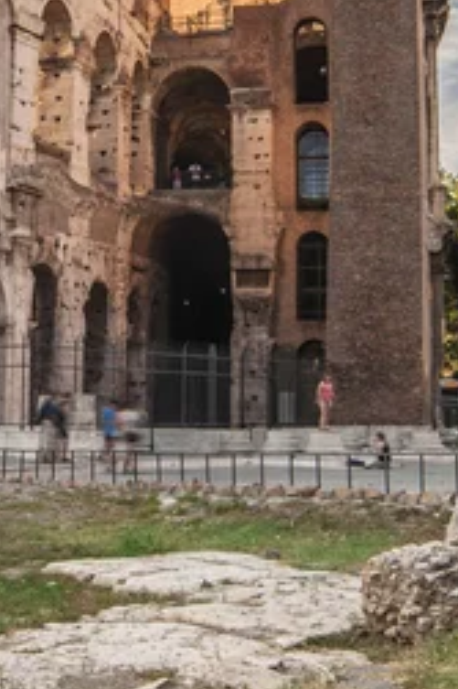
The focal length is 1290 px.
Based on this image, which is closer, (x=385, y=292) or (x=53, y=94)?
(x=385, y=292)

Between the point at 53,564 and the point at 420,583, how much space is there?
9.42 feet

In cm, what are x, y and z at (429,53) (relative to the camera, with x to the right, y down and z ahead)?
(501, -727, 3208)

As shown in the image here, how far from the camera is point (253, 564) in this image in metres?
7.99

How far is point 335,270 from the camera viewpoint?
22.5 meters

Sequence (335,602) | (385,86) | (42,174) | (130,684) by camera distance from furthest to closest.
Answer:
(42,174)
(385,86)
(335,602)
(130,684)

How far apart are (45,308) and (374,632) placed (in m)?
23.8

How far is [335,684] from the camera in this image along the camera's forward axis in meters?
4.72

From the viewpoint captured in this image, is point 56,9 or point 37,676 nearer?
point 37,676

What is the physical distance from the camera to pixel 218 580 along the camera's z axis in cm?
718

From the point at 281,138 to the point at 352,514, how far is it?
21949mm

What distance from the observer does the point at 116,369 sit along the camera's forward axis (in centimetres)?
3037

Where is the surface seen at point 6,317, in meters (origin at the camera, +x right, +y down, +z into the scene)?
(-4.62, -0.56, 26.60)

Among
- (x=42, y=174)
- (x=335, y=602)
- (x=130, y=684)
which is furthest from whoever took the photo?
(x=42, y=174)

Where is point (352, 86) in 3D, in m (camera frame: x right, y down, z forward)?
(2.19, -4.55, 22.62)

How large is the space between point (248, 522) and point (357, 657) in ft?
17.9

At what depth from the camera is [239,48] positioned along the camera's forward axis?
32.2m

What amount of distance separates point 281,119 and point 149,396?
25.0ft

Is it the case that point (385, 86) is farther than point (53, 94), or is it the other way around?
point (53, 94)

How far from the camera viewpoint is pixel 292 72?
106ft

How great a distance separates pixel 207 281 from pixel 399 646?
3153 cm

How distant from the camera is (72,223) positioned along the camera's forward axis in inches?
1148

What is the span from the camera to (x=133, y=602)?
21.6 feet
